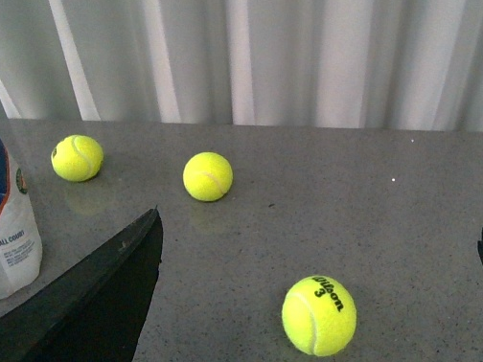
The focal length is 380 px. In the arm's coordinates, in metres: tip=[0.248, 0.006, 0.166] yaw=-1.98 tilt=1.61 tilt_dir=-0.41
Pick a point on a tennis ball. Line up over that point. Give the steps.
Tennis ball: pixel (318, 309)
Where the gripper would land: below the image
Error right in the image ≈ 0.016 m
Error up in the image ≈ 0.137 m
Image right, in the arm's axes = (cos(yaw), sin(yaw)) = (cos(-1.98), sin(-1.98)) = (-0.398, -0.917)
Image up, in the arm's axes = (-sin(yaw), cos(yaw)) = (0.917, -0.398)
Move = error right · image right + error up · image up = 0.016 · (-0.398, -0.917) + 0.137 · (0.917, -0.398) = (0.119, -0.069) m
New position = tip + move = (0.248, 0.006) + (0.119, -0.069) = (0.367, -0.063) m
Length of the move = √(0.119² + (-0.069)²) = 0.138 m
Lined up before moving (within 0.02 m)? 0.138 ≥ 0.02, so no
